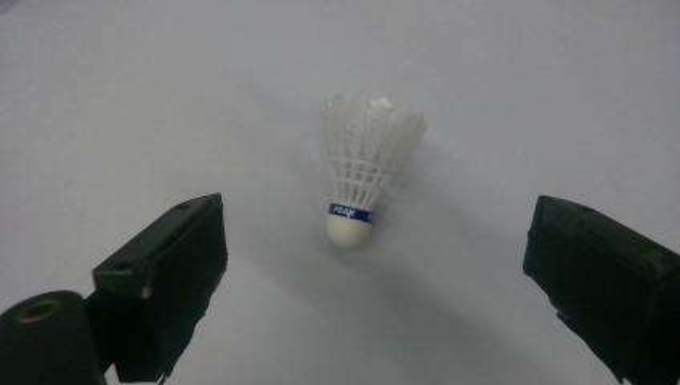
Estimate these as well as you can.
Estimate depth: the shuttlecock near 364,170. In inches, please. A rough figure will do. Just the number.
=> 7
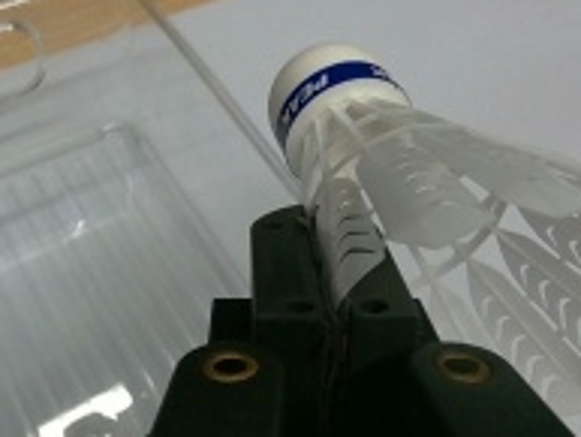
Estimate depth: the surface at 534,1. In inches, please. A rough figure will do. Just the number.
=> 15
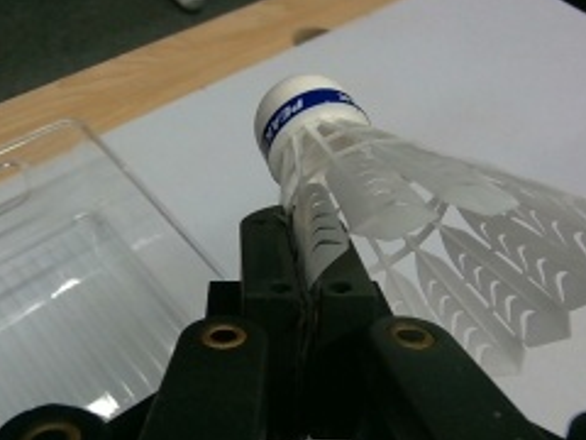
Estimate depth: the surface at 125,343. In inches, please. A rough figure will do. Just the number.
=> 11
